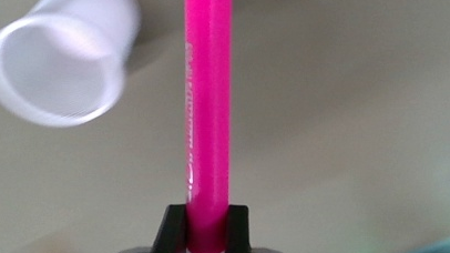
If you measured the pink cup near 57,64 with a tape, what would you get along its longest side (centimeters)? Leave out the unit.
13.6

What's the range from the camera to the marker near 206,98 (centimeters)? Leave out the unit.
13.6

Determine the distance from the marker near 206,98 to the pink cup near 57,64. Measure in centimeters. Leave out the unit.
27.3

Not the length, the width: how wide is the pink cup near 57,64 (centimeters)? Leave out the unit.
8.7

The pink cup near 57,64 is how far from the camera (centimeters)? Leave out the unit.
36.8

